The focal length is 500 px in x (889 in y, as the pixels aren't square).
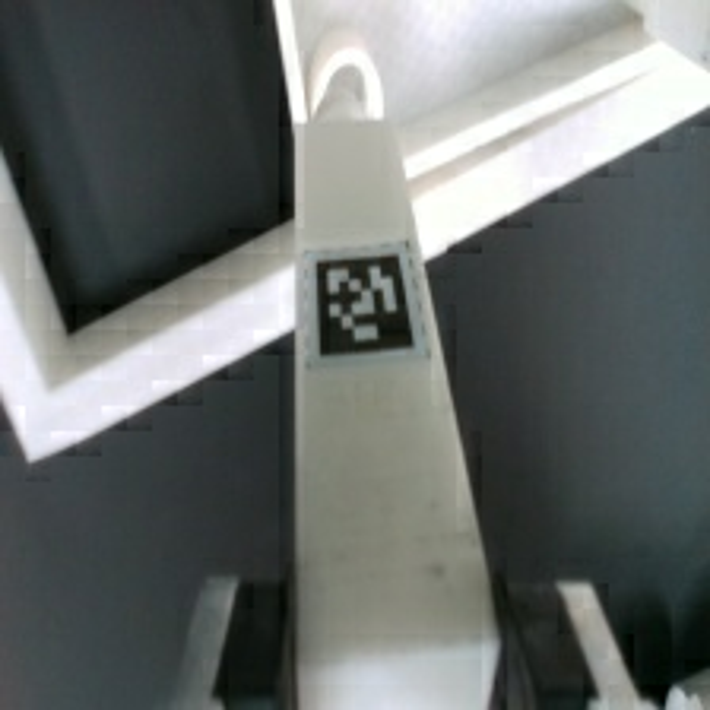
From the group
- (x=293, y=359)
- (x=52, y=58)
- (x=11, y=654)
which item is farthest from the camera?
(x=11, y=654)

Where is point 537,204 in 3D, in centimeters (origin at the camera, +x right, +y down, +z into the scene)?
(10.5, -4.9, 29.9)

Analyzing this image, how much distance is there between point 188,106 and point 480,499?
0.24 meters

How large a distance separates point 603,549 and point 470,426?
0.483 ft

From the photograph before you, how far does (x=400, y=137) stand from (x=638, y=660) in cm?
37.4

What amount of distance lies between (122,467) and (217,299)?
102 millimetres

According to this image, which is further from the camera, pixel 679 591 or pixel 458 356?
pixel 679 591

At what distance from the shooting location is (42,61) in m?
0.23

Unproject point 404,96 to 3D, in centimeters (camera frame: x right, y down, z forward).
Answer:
(2.3, -7.5, 26.3)

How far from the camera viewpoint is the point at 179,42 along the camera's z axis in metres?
0.24

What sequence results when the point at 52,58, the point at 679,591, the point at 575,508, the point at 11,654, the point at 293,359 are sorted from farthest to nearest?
the point at 679,591, the point at 575,508, the point at 11,654, the point at 293,359, the point at 52,58

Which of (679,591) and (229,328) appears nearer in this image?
(229,328)

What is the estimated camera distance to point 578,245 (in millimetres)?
312

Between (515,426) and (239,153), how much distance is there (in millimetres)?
210

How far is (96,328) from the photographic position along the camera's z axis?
0.27m

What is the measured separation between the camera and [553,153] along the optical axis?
25.8 centimetres

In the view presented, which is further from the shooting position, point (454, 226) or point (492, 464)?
point (492, 464)

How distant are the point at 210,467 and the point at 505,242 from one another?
198mm

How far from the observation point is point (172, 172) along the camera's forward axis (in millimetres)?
258

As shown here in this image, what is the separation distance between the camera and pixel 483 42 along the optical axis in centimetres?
26.2

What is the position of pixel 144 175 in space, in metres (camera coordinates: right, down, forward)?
(-0.110, -0.050, 0.256)

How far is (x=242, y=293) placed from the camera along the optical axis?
25.2 cm

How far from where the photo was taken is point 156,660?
0.35m
